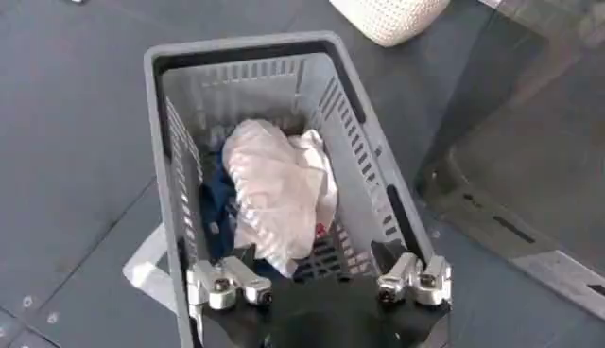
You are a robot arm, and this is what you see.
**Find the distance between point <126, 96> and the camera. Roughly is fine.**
646 mm.

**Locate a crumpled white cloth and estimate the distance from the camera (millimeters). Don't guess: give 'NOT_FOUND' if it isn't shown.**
<275, 190>, 488 mm

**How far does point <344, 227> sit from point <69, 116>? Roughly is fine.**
573 mm.

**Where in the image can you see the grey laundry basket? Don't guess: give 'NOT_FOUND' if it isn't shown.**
<169, 142>

